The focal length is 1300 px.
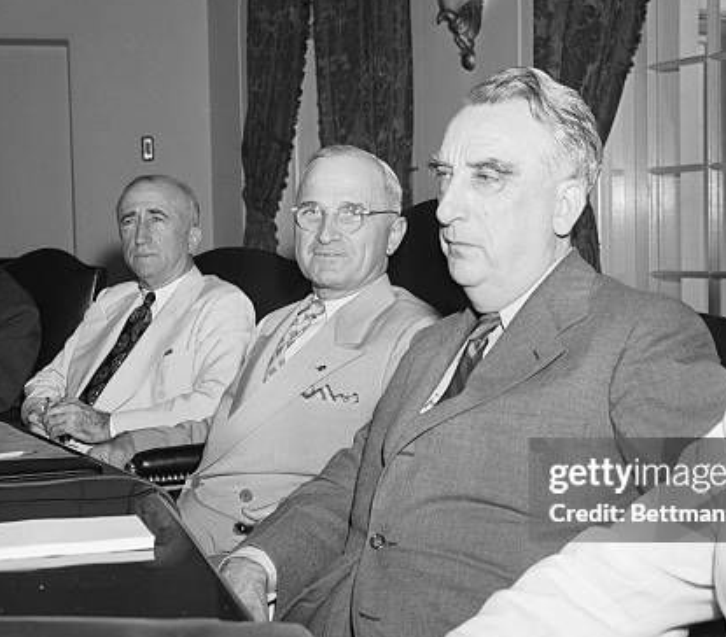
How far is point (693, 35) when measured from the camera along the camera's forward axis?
184 inches

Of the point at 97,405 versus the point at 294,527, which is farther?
the point at 97,405

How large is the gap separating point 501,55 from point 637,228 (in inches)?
32.8

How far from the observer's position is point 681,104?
4.67 meters

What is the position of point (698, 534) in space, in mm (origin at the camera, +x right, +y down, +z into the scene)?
(353, 227, 1346)

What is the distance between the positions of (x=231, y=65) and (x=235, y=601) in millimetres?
6369

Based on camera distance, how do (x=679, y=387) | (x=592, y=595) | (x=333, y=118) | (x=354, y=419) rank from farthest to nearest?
(x=333, y=118), (x=354, y=419), (x=679, y=387), (x=592, y=595)

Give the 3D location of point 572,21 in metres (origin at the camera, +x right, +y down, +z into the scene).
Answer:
(0.68, -0.97, 4.21)

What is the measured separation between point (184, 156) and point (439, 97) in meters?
2.77

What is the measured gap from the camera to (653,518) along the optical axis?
1.37 metres

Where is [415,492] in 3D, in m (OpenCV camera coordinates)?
(0.08, 0.26, 1.91)

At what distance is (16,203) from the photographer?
7.68 meters

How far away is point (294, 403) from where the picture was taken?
2.79 metres

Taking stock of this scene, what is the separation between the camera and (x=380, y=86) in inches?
223

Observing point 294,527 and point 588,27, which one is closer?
point 294,527

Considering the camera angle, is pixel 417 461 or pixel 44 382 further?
pixel 44 382

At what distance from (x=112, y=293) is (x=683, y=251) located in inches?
80.6

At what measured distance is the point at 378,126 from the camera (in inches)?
223

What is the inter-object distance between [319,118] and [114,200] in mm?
1853

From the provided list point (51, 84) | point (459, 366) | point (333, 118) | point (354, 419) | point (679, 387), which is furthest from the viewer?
point (51, 84)

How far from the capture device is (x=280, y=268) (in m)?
4.04

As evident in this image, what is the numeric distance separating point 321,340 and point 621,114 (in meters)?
2.27

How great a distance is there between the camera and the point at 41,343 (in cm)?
454
